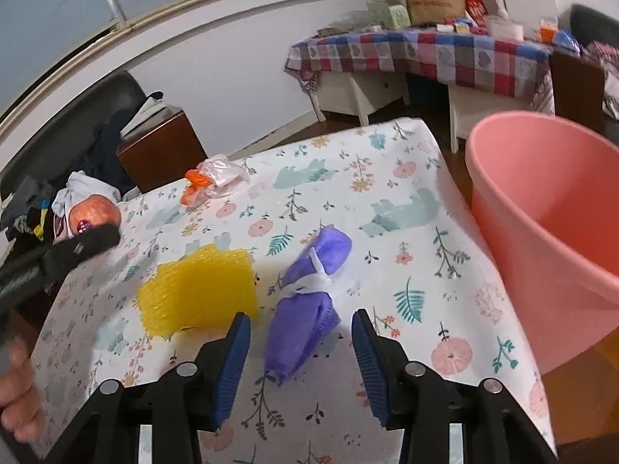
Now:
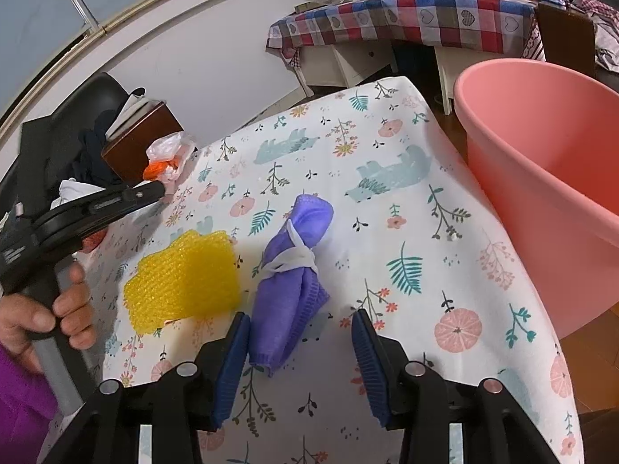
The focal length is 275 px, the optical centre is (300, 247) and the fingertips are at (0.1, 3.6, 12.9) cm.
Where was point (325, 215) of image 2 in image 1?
[344, 247]
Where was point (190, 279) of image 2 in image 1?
[207, 290]
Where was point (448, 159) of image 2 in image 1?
[455, 206]
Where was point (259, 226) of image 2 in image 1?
[277, 249]
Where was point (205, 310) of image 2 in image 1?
[221, 320]
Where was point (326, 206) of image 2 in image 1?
[346, 239]
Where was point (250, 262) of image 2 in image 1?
[266, 281]
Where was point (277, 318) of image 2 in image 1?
[294, 335]
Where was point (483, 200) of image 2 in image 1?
[482, 245]
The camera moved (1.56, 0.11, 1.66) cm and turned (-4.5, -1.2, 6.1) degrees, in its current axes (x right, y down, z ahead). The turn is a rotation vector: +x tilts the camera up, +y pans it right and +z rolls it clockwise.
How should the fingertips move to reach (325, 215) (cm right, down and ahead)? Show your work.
In image 1: (344, 247)
Lens distortion: small
With the camera's turn undone = (344, 247) rotated by (4.5, 1.2, -6.1) degrees = (349, 220)
Disparity in x = 349 - 325 = 24 px
Pixels from centre = 349 - 300 = 49 px
Depth = (focal length · move right - pixels from centre · move ahead) / disparity = (275 · 1.56 - 49 · 1.66) / 24 = (429 - 81.34) / 24 = 347.66 / 24 = 14.5 cm
Right of the camera = (x - centre x) · depth / focal length = (325 - 300) · 14.5 / 275 = 1.3 cm
Down from the camera = (y - centre y) · depth / focal length = (215 - 247) · 14.5 / 275 = -1.7 cm
From the fingertips = (right, down, depth) - fingertips = (1.3, -1.7, 14.5) - (0.1, 3.6, 12.9) = (1.2, -5.3, 1.6) cm
Between the fingers? no
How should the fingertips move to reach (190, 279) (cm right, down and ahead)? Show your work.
In image 1: (207, 290)
Lens distortion: too large to triangulate
Depth ≈ 16.0 cm
Right of the camera ≈ -6.8 cm
Down from the camera ≈ 2.0 cm
From the fingertips = (right, down, depth) - fingertips = (-6.8, 2.0, 16.0) - (0.1, 3.6, 12.9) = (-6.9, -1.6, 3.1) cm
Between the fingers? no
